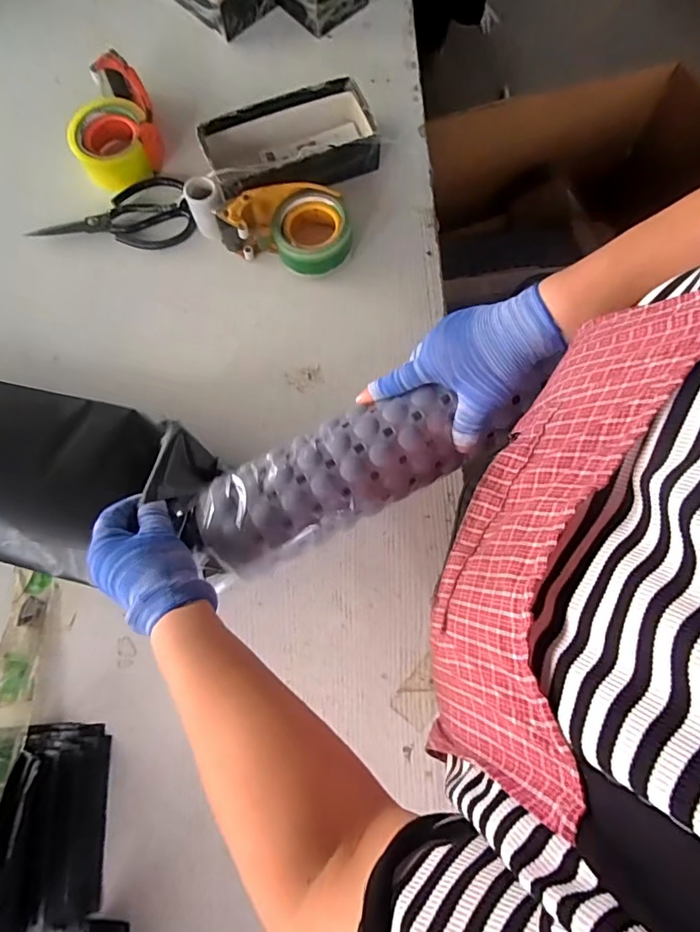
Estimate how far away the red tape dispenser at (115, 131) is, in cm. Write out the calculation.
Edge pixels: (91, 64), (149, 179)
Physical size parallel to the image plane: about 16.9 cm
Apparent size = sqrt((149 - 91)^2 + (179 - 64)^2) = 129 px
Focal length: about 500 px
Distance from the camera = focal length * physical size / apparent size = 500 * 16.9 / 129 = 65.5 cm
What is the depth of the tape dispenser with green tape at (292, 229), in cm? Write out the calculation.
Edge pixels: (220, 228), (351, 229)
Physical size parallel to the image plane: about 16.2 cm
Apparent size = sqrt((351 - 220)^2 + (229 - 228)^2) = 131 px
Distance from the camera = focal length * physical size / apparent size = 500 * 16.2 / 131 = 61.8 cm
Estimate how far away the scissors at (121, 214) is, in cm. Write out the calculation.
Edge pixels: (28, 236), (180, 180)
Physical size parallel to the image plane: about 20.9 cm
Apparent size = sqrt((180 - 28)^2 + (236 - 180)^2) = 162 px
Distance from the camera = focal length * physical size / apparent size = 500 * 20.9 / 162 = 64.5 cm
